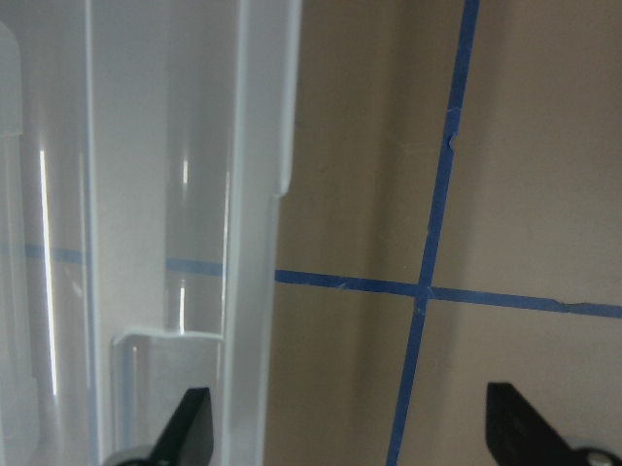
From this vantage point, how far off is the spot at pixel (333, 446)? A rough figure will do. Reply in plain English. Along the camera's viewing axis, the spot at pixel (333, 446) is 38 cm out.
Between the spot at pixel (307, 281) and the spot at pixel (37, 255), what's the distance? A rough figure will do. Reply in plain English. From the spot at pixel (307, 281) to the spot at pixel (37, 255) it is 20 cm.
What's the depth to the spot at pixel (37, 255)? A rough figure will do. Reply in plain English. The estimated depth of the spot at pixel (37, 255) from the camera is 34 cm.
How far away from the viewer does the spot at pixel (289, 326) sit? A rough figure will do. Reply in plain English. Relative to the camera, the spot at pixel (289, 326) sits at a depth of 35 cm.
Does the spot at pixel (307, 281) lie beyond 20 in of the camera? no
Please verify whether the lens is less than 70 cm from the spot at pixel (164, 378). yes
